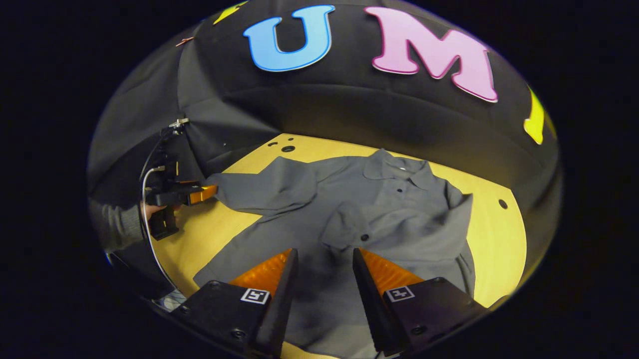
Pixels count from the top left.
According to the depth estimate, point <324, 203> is 14 inches from the camera.
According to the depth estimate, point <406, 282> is 3 inches from the camera.
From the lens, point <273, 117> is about 24 inches away.
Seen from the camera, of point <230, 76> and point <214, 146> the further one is point <214, 146>.
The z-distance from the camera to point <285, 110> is 22 inches.
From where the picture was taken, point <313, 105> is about 19 inches away.
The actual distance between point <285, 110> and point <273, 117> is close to 4 inches.
